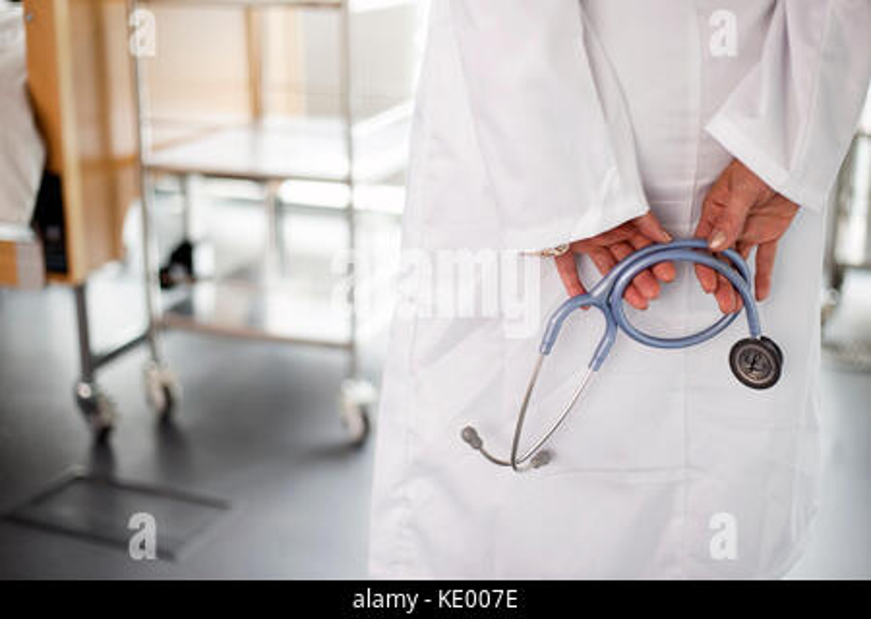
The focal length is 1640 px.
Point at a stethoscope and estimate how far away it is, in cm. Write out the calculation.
Location: (610, 304)
Endpoints: (463, 428), (750, 285)
Apparent span = √((750 - 463)² + (428 - 285)²) = 321 px
Real span ≈ 25.3 cm
Depth = focal length · real span / apparent span = 1640 · 25.3 / 321 = 129.3 cm
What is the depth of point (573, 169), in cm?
126.7
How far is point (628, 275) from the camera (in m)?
1.288
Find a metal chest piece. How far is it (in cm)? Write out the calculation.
Location: (757, 362)
Endpoints: (732, 347), (779, 378)
Apparent span = √((779 - 732)² + (378 - 347)²) = 56 px
Real span ≈ 4.4 cm
Depth = focal length · real span / apparent span = 1640 · 4.4 / 56 = 128.9 cm
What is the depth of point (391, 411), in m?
1.389
